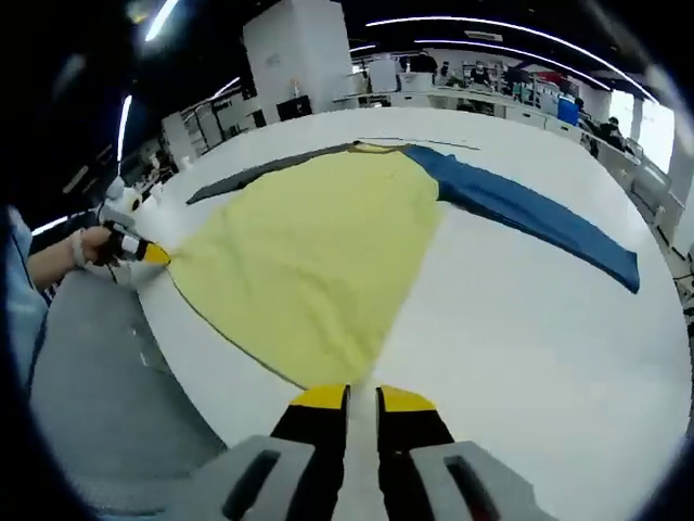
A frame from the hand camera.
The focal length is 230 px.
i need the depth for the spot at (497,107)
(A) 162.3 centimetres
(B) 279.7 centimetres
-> (B) 279.7 centimetres
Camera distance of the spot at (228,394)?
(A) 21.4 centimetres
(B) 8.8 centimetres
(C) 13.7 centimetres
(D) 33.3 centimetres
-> (C) 13.7 centimetres
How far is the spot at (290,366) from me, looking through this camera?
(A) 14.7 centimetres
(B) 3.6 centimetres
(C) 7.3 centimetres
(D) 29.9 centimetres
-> (A) 14.7 centimetres
